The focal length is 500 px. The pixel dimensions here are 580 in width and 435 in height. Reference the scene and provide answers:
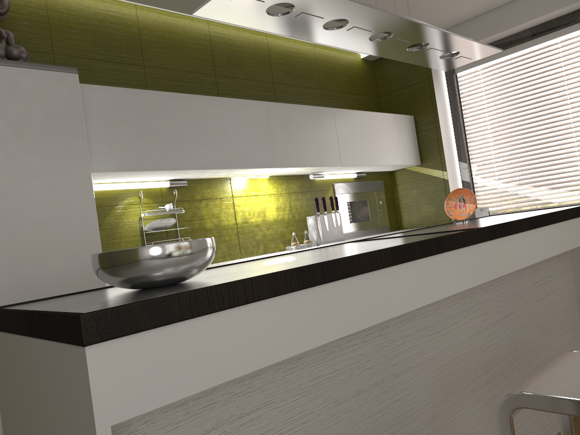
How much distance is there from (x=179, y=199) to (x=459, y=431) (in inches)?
78.2

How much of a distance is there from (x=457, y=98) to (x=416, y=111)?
357mm

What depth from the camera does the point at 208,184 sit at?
127 inches

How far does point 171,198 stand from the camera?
3.04 m

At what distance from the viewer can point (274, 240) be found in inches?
140

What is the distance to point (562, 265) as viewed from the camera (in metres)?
2.88

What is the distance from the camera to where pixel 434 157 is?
4281 mm

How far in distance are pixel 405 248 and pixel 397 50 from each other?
1.24 meters

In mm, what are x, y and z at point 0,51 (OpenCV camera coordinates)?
(-1282, -733, 2222)

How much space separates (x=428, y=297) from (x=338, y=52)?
3.22m

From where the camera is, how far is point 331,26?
3.69 meters

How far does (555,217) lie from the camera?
2.33 meters

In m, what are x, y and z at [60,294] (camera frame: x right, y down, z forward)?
(-0.96, 0.32, 2.10)

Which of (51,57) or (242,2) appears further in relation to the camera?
(51,57)

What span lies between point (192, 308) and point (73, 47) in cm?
230

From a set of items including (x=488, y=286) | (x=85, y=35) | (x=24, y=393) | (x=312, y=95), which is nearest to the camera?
(x=24, y=393)

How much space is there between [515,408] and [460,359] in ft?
2.50

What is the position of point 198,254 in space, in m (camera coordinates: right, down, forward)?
(-0.22, 0.09, 1.22)

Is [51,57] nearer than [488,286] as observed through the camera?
No

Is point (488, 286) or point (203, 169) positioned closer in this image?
point (488, 286)

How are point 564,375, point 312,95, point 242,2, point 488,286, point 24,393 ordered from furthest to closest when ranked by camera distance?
point 312,95 → point 488,286 → point 242,2 → point 564,375 → point 24,393

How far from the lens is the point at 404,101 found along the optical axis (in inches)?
175

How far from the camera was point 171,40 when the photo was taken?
317cm
